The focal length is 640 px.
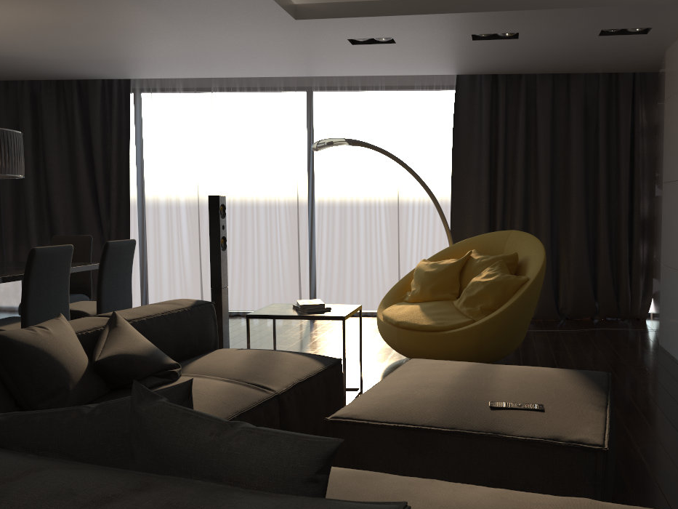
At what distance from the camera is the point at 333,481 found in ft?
5.94

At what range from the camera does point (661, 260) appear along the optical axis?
5181mm

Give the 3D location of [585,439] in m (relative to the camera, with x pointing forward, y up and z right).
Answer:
(2.12, -0.64, 0.84)

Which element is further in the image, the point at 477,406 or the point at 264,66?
the point at 264,66

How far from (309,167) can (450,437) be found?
5106 millimetres

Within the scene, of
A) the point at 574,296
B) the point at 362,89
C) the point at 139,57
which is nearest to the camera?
the point at 139,57

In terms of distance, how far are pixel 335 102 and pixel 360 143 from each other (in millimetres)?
1609

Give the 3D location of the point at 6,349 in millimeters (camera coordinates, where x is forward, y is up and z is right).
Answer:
(2408, -333, -1154)

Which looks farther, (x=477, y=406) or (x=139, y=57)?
(x=139, y=57)

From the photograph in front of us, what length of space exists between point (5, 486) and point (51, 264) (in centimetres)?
313

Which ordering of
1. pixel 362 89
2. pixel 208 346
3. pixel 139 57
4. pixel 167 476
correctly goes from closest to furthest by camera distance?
pixel 167 476, pixel 208 346, pixel 139 57, pixel 362 89

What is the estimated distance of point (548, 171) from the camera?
20.5 ft

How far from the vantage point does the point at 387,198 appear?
6.91 m

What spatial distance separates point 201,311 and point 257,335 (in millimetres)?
2507

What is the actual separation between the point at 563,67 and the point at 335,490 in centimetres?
514

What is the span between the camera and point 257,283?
7.19 meters

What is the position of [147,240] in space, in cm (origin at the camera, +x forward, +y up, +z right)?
(736, 16, -209)

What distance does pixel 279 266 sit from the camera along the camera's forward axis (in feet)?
23.6

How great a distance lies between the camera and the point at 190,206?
7.26 meters

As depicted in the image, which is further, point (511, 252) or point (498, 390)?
point (511, 252)

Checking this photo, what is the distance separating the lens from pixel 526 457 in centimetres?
216

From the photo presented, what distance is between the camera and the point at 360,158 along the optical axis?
692 cm

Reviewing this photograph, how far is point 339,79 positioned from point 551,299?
324cm
